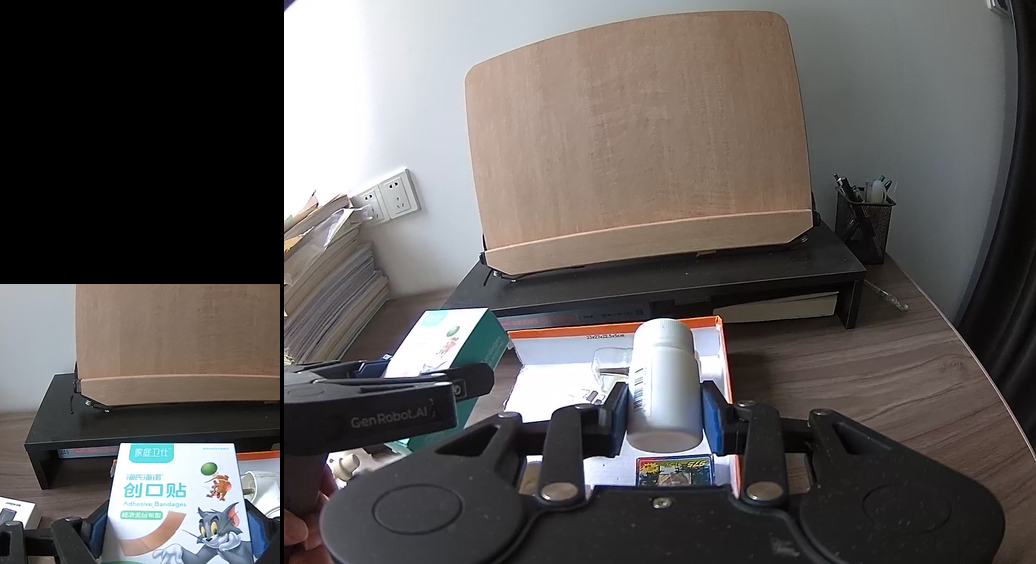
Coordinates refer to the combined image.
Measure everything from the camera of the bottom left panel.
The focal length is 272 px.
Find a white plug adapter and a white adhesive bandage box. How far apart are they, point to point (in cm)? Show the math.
White plug adapter: at (270, 491), depth ≈ 27.7 cm
White adhesive bandage box: at (175, 508), depth ≈ 12.5 cm
Difference in the image plane ≈ 10.3 cm
Depth difference = 27.7 - 12.5 = 15.2 cm
Total distance = √(difference in the image plane² + depth difference²) = √(10.3² + 15.2²) = 18.4 cm
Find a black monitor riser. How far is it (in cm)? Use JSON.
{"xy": [197, 421], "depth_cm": 33.0}
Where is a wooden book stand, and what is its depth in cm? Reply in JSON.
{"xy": [204, 315], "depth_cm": 31.7}
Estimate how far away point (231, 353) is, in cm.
34.3
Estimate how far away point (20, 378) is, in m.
0.432
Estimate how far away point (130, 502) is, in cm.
12.7
